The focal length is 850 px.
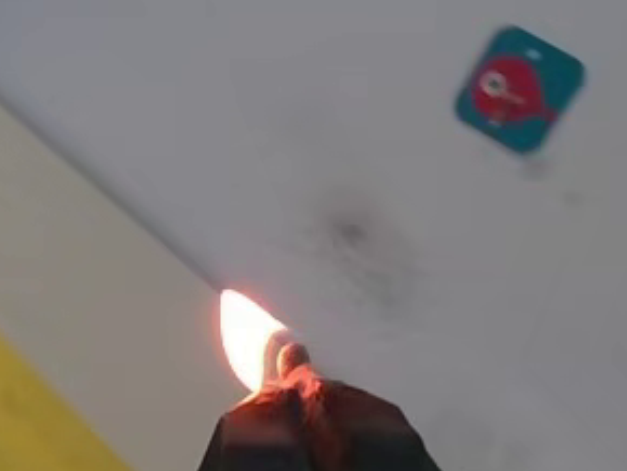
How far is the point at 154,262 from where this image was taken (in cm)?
66.4

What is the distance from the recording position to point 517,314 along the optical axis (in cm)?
60.5

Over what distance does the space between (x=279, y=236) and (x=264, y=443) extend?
2.012ft

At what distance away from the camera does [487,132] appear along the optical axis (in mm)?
615

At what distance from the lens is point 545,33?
1.958 feet

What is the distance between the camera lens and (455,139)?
0.62 metres

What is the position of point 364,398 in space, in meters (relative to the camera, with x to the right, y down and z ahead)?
(0.005, 0.017, 0.086)

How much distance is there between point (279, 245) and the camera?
0.69 meters

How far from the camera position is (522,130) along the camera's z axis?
0.60 metres

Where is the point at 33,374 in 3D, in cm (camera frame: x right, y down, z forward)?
(-15.3, 7.6, 44.4)

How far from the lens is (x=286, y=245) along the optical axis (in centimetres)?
68.7

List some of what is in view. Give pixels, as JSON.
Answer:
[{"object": "burning match", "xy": [251, 344]}]
